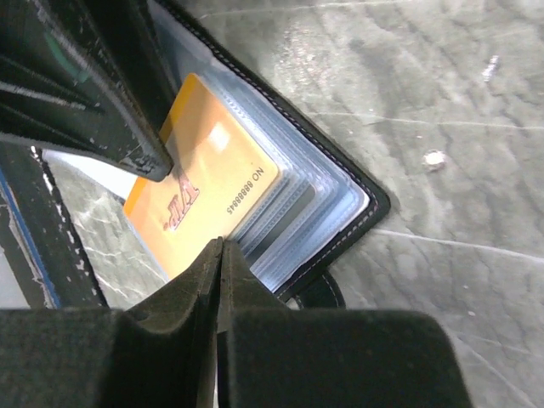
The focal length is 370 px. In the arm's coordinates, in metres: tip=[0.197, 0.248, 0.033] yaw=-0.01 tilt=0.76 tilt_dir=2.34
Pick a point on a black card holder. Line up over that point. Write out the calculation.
Black card holder: pixel (313, 271)
Spot straight below the gripper: (253, 228)
Error right in the image ~ 0.032 m
Error up in the image ~ -0.010 m
Image right, in the arm's axes = (cos(yaw), sin(yaw)) = (cos(-0.01), sin(-0.01)) = (1.000, -0.010)
Image up, in the arm's axes = (-sin(yaw), cos(yaw)) = (0.010, 1.000)
Move = error right * image right + error up * image up = 0.032 * (1.000, -0.010) + (-0.010) * (0.010, 1.000) = (0.032, -0.010) m
Goal = tip + move = (0.197, 0.248) + (0.032, -0.010) = (0.229, 0.238) m
Distance to move = sqrt(0.032**2 + (-0.010)**2) = 0.034 m
Lined up before moving (within 0.02 m)? 0.034 >= 0.02, so no
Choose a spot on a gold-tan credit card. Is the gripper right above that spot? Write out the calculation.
Gold-tan credit card: pixel (185, 210)
Spot straight below the gripper: (253, 228)
Error right in the image ~ -0.019 m
Error up in the image ~ 0.013 m
Image right, in the arm's axes = (cos(yaw), sin(yaw)) = (cos(-0.01), sin(-0.01)) = (1.000, -0.010)
Image up, in the arm's axes = (-sin(yaw), cos(yaw)) = (0.010, 1.000)
Move = error right * image right + error up * image up = -0.019 * (1.000, -0.010) + 0.013 * (0.010, 1.000) = (-0.019, 0.013) m
Goal = tip + move = (0.197, 0.248) + (-0.019, 0.013) = (0.178, 0.261) m
Distance to move = sqrt((-0.019)**2 + 0.013**2) = 0.023 m
Lined up (within 0.02 m)? 0.023 >= 0.02, so no
